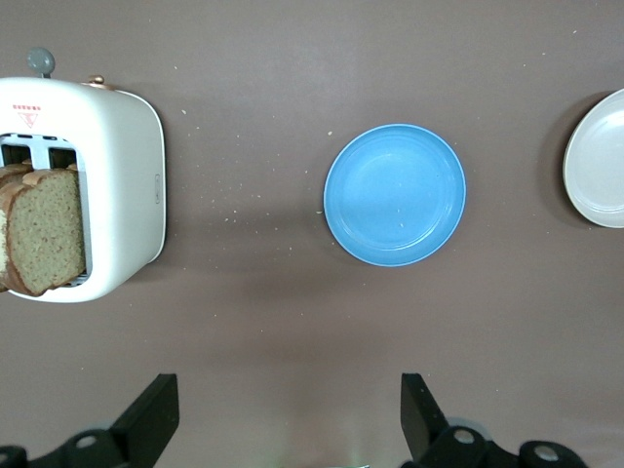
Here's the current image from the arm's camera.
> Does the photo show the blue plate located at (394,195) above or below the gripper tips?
above
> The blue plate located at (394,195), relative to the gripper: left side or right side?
right
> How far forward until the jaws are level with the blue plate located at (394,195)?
0.383 metres
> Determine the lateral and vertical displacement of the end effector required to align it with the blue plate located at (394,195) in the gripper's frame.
right: 0.122 metres, up: 0.090 metres
